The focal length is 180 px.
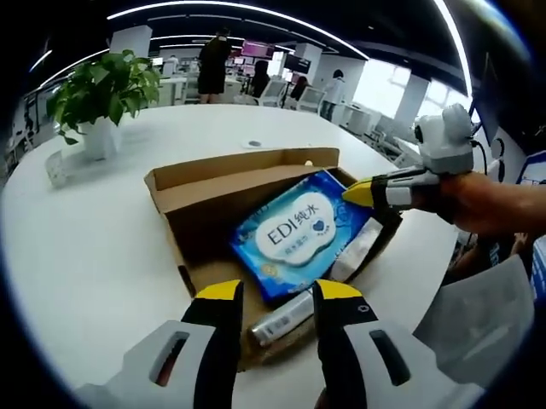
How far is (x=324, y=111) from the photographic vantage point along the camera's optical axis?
3300 millimetres

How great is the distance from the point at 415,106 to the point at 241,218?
5316 mm

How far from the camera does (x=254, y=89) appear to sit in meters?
2.331

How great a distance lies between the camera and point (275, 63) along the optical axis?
4.389 metres

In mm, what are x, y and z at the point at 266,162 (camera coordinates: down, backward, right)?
(-89, -393, -29)

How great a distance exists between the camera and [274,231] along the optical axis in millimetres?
214

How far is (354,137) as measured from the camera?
930 millimetres

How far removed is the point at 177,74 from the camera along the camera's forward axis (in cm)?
350.8

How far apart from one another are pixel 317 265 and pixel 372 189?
0.110 meters

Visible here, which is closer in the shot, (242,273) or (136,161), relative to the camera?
(242,273)

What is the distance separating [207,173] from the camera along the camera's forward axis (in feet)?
1.033

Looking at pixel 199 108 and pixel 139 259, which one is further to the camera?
pixel 199 108

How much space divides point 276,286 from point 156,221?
20.9 cm

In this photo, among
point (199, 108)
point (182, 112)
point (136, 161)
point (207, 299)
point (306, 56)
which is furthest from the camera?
point (306, 56)

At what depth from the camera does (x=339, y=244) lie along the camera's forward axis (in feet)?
0.678

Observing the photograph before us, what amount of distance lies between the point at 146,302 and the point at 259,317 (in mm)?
140

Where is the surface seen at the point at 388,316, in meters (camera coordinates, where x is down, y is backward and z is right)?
(0.173, -0.196, 0.166)
